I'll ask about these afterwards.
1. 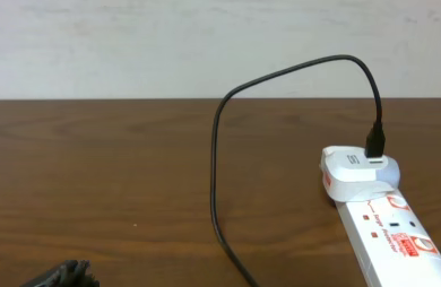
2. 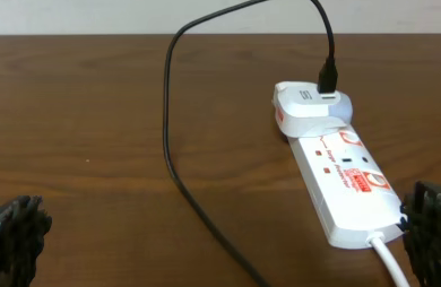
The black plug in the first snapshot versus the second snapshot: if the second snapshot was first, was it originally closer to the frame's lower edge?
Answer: no
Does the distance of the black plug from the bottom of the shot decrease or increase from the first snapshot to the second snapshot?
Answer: increase
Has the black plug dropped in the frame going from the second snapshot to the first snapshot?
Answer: yes
